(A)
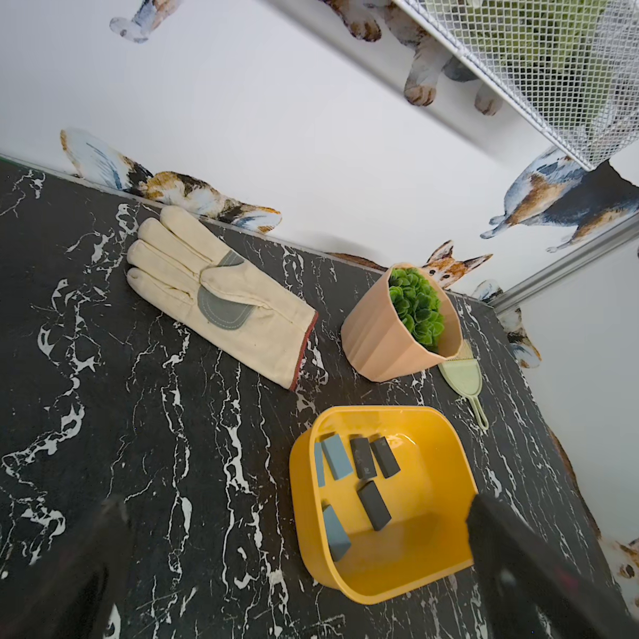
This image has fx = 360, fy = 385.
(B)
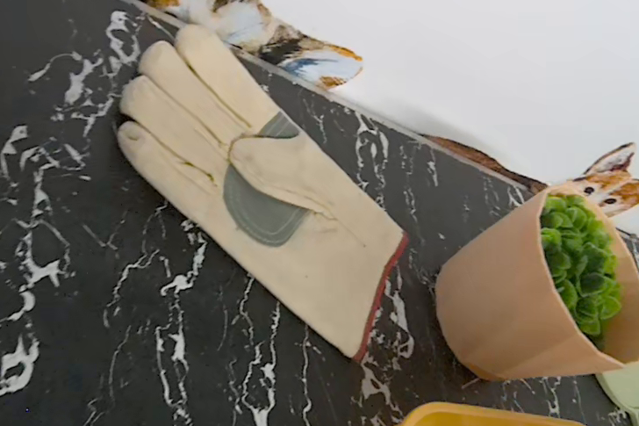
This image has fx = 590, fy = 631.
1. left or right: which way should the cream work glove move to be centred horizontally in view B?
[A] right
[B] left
A
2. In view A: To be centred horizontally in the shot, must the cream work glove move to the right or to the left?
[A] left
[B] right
B
